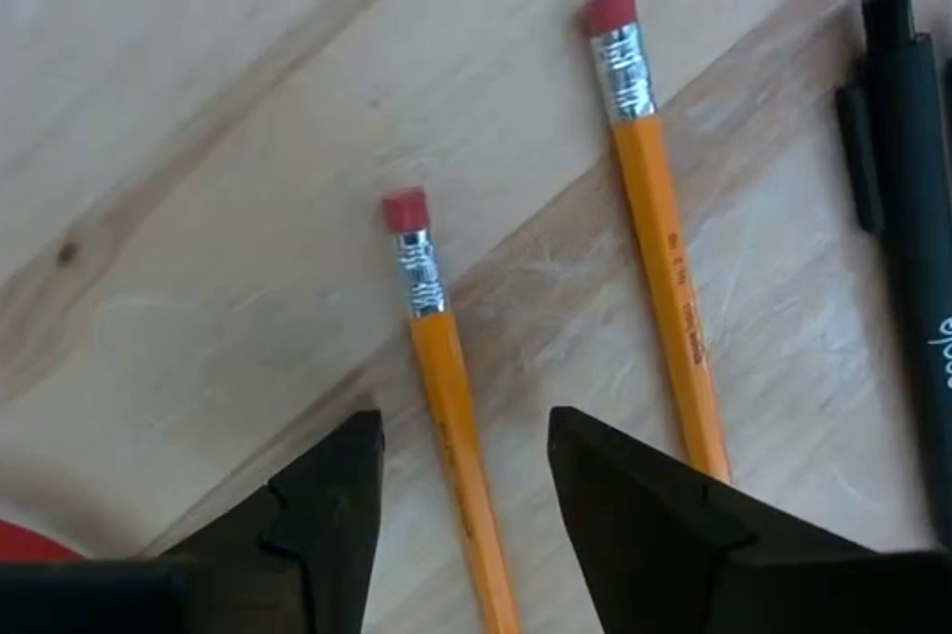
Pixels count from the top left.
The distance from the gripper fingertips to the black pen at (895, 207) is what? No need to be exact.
Approx. 8 cm.
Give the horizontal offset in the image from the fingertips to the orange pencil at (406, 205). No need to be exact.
Left by 1 cm.
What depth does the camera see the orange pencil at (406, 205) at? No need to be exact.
Approx. 8 cm.
